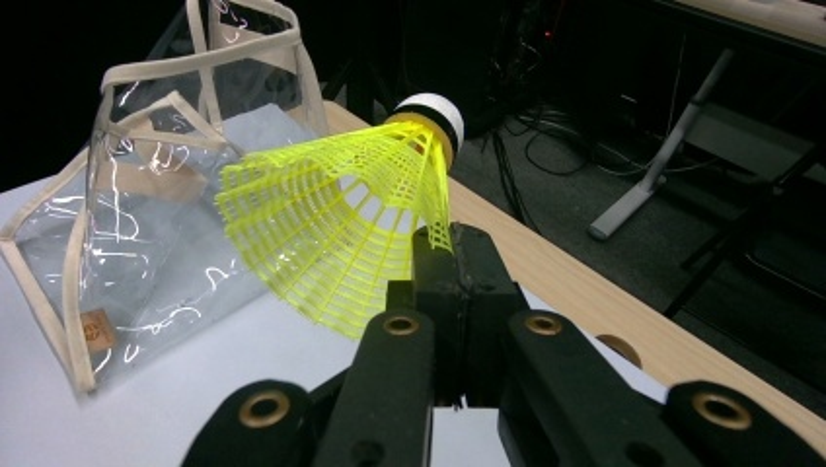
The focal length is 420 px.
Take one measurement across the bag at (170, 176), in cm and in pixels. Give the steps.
Actual size ≈ 20.6 cm
Endpoints: (110, 69), (243, 304)
Size in the image = √((243 - 110)² + (304 - 69)²) = 270 px
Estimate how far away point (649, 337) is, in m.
0.41
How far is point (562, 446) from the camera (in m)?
0.05
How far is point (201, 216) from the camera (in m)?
0.44
